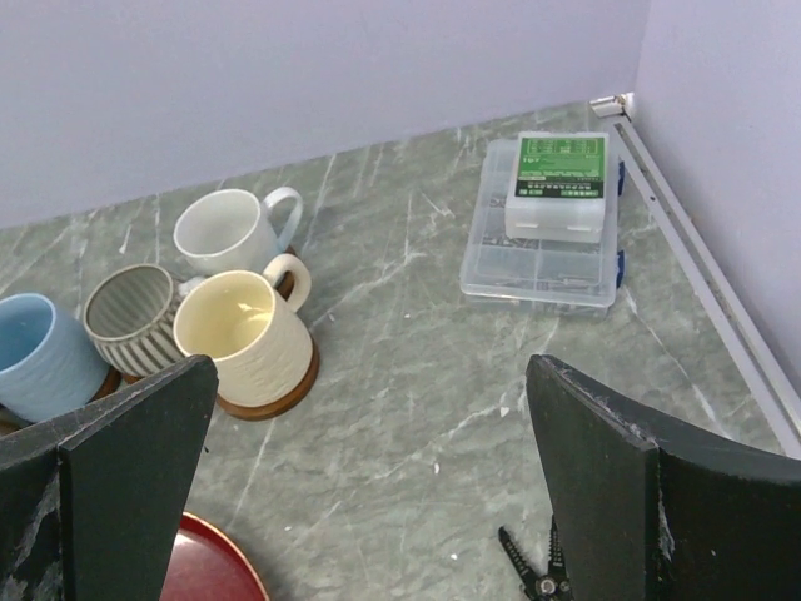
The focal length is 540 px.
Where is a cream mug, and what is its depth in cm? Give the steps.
Location: (238, 324)
Endpoints: (231, 272), (272, 403)
Apparent size = √((272 − 231)² + (403 − 272)²) = 137 px
Real size ≈ 12.1 cm
Distance = focal length × real size ÷ apparent size = 540 × 12.1 ÷ 137 = 47.7 cm
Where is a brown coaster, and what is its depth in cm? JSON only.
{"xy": [253, 413], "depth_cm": 48.9}
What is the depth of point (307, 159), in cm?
70.5
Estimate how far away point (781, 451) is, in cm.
40.4
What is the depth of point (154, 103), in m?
0.63
